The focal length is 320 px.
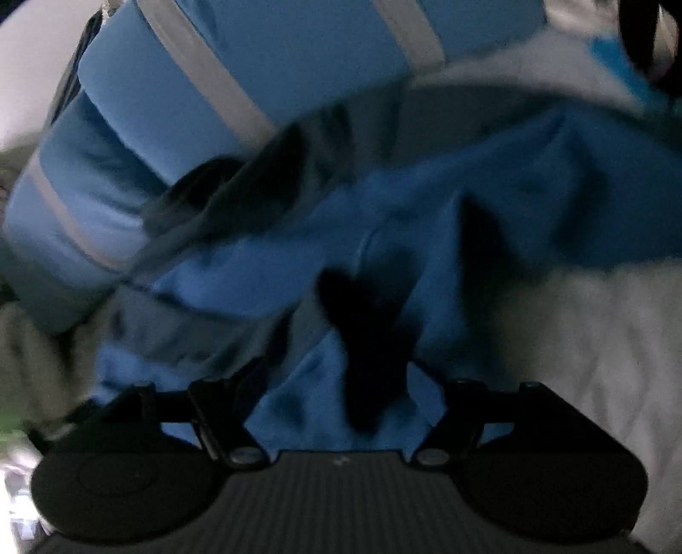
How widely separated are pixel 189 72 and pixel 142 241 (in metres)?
0.28

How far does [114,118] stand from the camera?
29.0 centimetres

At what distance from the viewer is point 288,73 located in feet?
0.90

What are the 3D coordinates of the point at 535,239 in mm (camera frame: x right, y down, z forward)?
(112, -30, 156)

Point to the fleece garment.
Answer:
(448,213)

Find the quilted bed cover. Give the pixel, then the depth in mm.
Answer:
(597,341), 144 mm

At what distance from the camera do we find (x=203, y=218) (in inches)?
11.68

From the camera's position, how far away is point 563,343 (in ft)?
0.51

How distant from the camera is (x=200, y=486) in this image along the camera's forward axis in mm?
46

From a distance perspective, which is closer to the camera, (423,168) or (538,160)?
(538,160)

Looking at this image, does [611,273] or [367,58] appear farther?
[367,58]

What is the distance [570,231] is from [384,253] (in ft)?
0.41

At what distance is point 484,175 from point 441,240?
0.212 ft

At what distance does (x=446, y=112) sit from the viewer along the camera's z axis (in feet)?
0.72

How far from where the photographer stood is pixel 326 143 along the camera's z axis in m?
0.28

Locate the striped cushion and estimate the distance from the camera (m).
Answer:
[256,56], 0.254 m

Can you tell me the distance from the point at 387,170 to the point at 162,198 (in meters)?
0.24

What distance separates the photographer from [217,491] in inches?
1.80

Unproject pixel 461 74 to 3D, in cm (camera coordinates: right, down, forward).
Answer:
(12.7, -23.0, 25.8)
